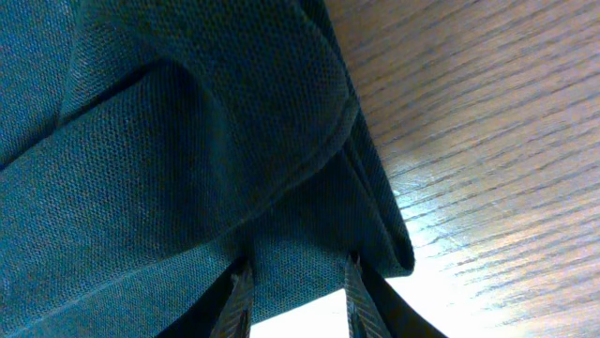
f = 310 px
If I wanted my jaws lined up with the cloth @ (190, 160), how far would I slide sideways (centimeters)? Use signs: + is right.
-2.9

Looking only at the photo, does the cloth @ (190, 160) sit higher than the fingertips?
yes

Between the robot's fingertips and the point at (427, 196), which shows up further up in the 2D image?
the point at (427, 196)

